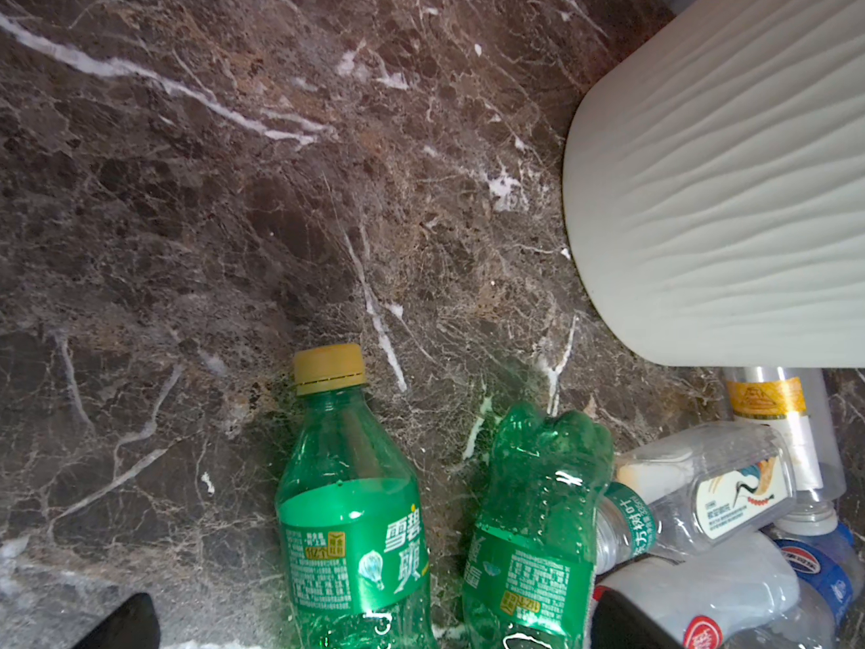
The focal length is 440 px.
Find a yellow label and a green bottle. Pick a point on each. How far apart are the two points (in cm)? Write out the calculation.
Yellow label: at (761, 399), depth ≈ 34.6 cm
Green bottle: at (350, 514), depth ≈ 16.5 cm
Offset across the image ≈ 31.5 cm
Depth offset = 34.6 - 16.5 = 18.1 cm
Distance = √(offset across the image² + depth offset²) = √(31.5² + 18.1²) = 36.3 cm
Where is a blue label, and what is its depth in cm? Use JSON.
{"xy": [814, 566], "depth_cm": 33.5}
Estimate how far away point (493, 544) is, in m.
0.220
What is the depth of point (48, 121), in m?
0.181
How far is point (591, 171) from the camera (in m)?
0.284
